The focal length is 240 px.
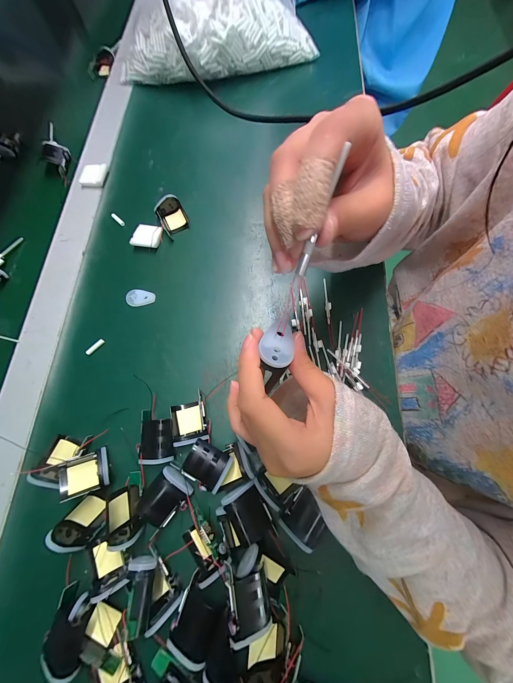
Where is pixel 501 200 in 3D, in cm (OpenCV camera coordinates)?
(20.7, -11.9, 20.3)

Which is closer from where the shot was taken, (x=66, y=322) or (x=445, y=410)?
(x=445, y=410)

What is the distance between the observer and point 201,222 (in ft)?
1.10

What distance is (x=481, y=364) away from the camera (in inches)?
7.36

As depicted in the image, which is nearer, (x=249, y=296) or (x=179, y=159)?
(x=249, y=296)

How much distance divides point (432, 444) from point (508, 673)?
140 mm

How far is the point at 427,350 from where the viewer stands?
9.64 inches

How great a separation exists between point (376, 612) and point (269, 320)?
290 mm

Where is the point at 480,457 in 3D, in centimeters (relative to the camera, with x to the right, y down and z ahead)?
(17.5, 9.1, 18.8)

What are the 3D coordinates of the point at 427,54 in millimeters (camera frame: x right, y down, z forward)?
(438, -735, 616)

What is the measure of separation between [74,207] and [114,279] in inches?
5.50

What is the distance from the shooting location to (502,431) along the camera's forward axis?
172 millimetres

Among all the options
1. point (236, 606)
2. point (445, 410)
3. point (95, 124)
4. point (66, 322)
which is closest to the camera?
point (236, 606)

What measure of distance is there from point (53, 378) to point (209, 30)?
21.88 inches

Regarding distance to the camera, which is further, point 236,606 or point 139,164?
point 139,164

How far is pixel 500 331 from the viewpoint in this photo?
0.17m

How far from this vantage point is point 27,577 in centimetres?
22.6

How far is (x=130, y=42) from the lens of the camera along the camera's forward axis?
39.8 cm

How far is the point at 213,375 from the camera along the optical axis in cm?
27.4

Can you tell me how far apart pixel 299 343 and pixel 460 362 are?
0.16m

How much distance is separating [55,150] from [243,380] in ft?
1.60

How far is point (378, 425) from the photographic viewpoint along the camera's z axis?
5.98 inches

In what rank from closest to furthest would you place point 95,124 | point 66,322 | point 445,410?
point 445,410, point 66,322, point 95,124
